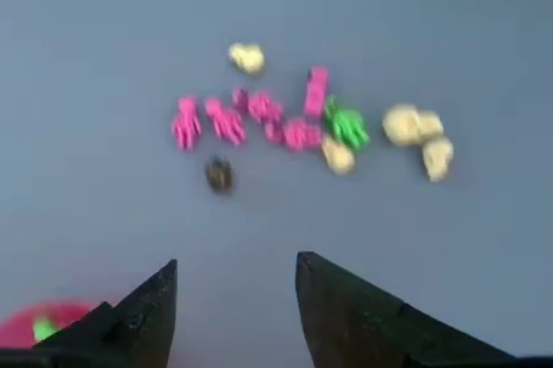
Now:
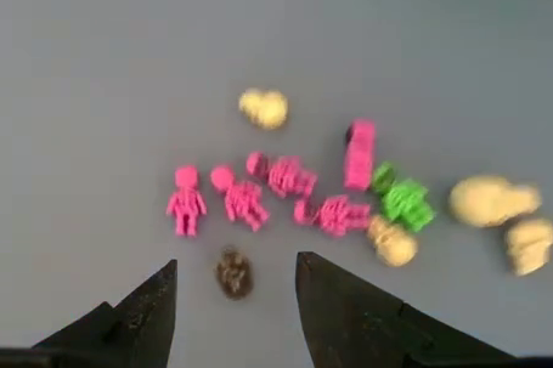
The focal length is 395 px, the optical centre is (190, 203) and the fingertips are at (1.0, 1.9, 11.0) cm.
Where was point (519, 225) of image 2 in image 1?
[430, 143]
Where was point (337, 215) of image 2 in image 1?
[297, 135]
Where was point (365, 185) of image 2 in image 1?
[318, 113]
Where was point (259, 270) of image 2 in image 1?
[239, 173]
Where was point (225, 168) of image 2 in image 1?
[215, 98]
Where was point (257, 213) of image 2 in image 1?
[238, 132]
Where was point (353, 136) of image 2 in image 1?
[311, 78]
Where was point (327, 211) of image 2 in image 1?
[290, 132]
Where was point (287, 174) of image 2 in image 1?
[261, 105]
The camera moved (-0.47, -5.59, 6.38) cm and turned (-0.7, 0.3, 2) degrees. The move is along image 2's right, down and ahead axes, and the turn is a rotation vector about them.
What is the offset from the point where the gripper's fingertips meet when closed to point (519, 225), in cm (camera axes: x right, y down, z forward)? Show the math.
Same point in image 1: (430, 143)
Lens distortion: small
Corrected for the turn = (430, 143) rotated by (0.7, -0.3, -2) degrees = (425, 130)
Shift in y = 130 - 225 = -95 px
Pixels from centre = 130 - 203 = -73 px
Depth = (focal length * move down - pixels from centre * move ahead) / shift = (395 * (-5.59) - (-73) * 6.38) / (-95) = (-2208.05 - (-465.74)) / (-95) = -1742.31 / (-95) = 18.3 cm
Right of the camera ~ 15.5 cm
Down from the camera ~ 1.0 cm
Offset = (right, down, depth) - fingertips = (15.5, 1.0, 18.3) - (1.0, 1.9, 11.0) = (14.5, -0.9, 7.3) cm
Is that point where the fingertips would close? no
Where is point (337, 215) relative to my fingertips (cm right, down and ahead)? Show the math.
Same point in image 1: (297, 135)
Lens distortion: small
Corrected for the turn = (297, 135) rotated by (0.7, -0.3, -2) degrees = (292, 126)
Shift in y = 126 - 215 = -89 px
Pixels from centre = 126 - 203 = -77 px
Depth = (focal length * move down - pixels from centre * move ahead) / shift = (395 * (-5.59) - (-77) * 6.38) / (-89) = (-2208.05 - (-491.26)) / (-89) = -1716.79 / (-89) = 19.3 cm
Right of the camera = (x - centre x) * depth / focal length = (337 - 190) * 19.3 / 395 = 7.2 cm
Down from the camera = (y - centre y) * depth / focal length = (215 - 203) * 19.3 / 395 = 0.6 cm
Offset = (right, down, depth) - fingertips = (7.2, 0.6, 19.3) - (1.0, 1.9, 11.0) = (6.2, -1.3, 8.3) cm
Is that point where the fingertips would close? no
